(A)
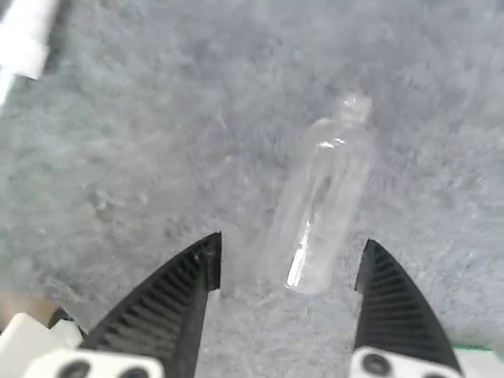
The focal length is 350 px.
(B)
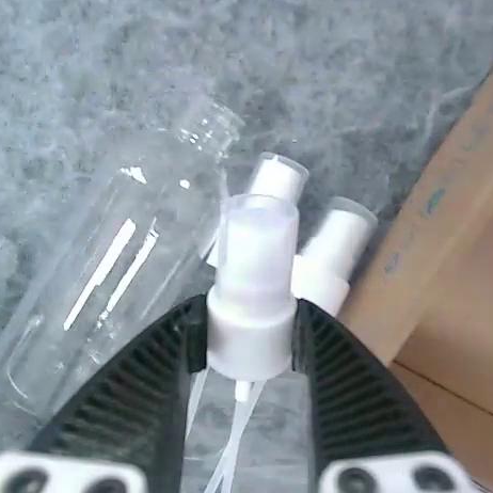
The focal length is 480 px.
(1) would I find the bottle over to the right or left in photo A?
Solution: right
